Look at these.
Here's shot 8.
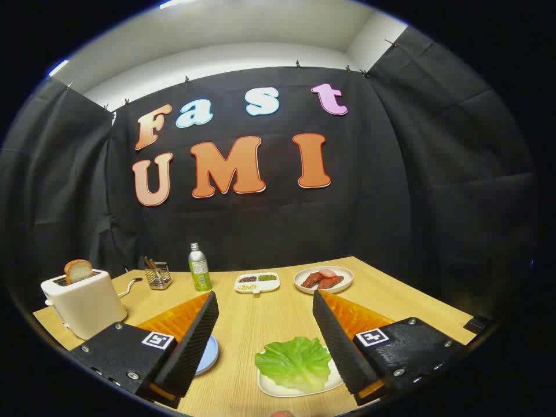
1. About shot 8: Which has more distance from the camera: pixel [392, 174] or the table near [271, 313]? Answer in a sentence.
For the table near [271, 313] versus pixel [392, 174], the deeper object is pixel [392, 174].
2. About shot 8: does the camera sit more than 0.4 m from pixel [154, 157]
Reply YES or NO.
YES
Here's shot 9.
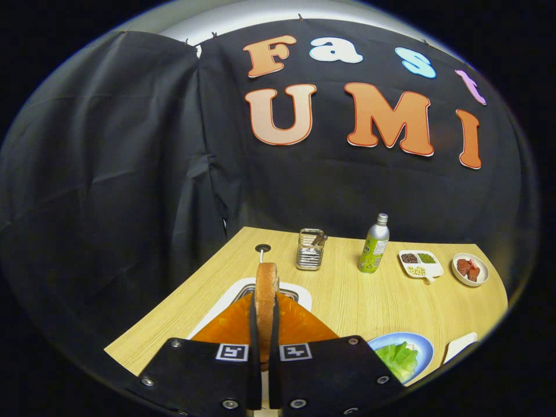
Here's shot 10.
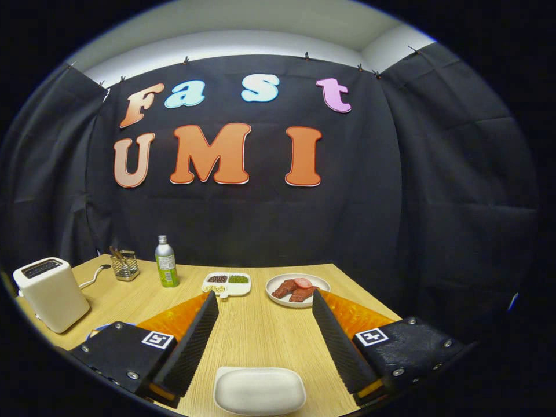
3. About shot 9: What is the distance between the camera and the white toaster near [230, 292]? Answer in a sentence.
In camera coordinates, the white toaster near [230, 292] has a depth of 0.239 m.
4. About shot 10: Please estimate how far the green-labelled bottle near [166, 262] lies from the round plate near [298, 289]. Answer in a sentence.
The 3D distance between the green-labelled bottle near [166, 262] and the round plate near [298, 289] comes to 0.421 m.
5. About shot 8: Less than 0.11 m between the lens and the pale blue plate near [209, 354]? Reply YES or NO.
NO
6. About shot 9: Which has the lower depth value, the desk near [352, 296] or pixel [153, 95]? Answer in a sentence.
Weighing the desk near [352, 296] against pixel [153, 95] for camera distance, the nearer is the desk near [352, 296].
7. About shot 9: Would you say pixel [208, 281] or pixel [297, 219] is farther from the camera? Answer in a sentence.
Comparing how far pixel [208, 281] and pixel [297, 219] are from the camera, the farther is pixel [297, 219].
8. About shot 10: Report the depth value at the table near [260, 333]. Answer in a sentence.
Relative to the camera, the table near [260, 333] sits at a depth of 0.343 m.
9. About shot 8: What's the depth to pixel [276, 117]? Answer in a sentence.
Relative to the camera, pixel [276, 117] sits at a depth of 0.872 m.
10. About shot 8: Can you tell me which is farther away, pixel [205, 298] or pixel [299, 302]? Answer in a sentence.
As for pixel [205, 298] and pixel [299, 302], the farther away is pixel [299, 302].
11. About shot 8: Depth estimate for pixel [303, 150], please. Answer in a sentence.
The distance from the camera to pixel [303, 150] comes out to 0.871 m.
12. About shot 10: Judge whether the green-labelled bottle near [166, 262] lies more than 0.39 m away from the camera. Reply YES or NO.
YES
